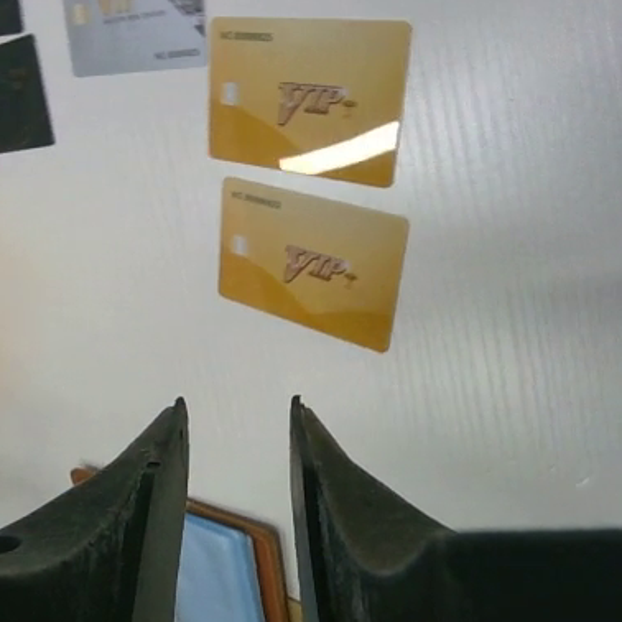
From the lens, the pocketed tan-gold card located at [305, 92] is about 24 cm away.
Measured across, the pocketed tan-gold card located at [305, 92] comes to 5 cm.
